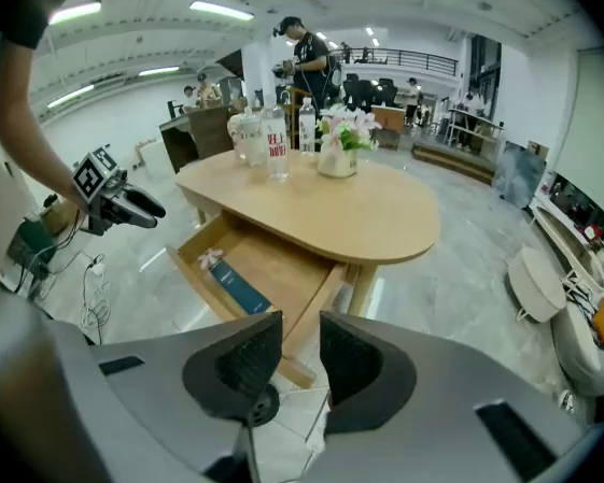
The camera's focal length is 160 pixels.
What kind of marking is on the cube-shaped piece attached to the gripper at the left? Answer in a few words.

Black-and-white square marker patterns

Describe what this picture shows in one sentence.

A gripper's dark jaws face a light wooden table with an open drawer, with bottles and flowers on top, in a large bright room where several people are in the background.

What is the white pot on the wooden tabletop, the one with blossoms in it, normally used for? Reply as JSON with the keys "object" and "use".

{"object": "flower pot", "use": "holding flowers or plants"}

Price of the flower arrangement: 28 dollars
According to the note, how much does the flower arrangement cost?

The flower arrangement costs 28 dollars.

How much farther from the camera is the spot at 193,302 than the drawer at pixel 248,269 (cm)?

about 29.9 cm

